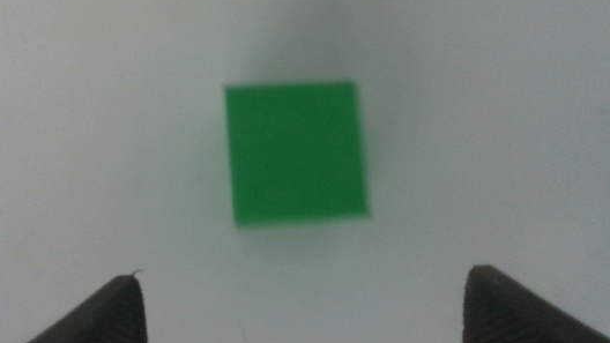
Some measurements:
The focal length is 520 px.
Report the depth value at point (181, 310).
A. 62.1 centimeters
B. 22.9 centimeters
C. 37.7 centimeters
B.
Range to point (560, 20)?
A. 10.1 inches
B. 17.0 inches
A.
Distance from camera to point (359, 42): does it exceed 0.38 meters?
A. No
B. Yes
A.
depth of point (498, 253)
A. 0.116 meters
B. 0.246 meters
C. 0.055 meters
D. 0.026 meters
B.
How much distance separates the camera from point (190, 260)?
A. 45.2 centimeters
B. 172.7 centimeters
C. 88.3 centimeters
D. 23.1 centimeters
D.
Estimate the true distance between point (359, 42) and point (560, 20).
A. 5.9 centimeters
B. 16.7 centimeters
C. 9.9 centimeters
C.
